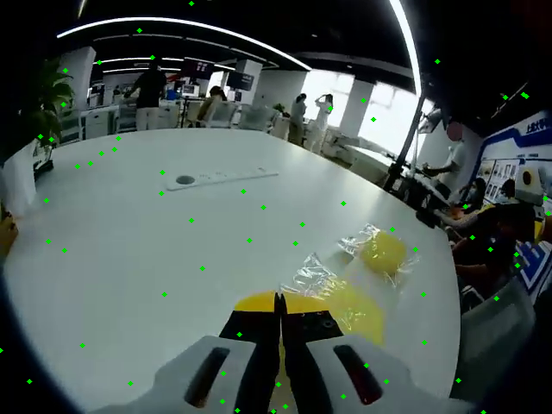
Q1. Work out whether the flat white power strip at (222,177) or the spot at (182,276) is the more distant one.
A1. flat white power strip at (222,177)

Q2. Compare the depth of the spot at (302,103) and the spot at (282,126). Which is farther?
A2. spot at (282,126)

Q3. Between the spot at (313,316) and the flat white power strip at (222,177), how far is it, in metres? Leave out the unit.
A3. 0.37

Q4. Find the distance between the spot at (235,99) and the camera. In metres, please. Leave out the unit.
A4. 3.15

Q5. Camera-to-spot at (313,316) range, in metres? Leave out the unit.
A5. 0.07

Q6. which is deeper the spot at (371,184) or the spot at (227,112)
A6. spot at (227,112)

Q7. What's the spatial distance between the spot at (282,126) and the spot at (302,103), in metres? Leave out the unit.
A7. 0.78

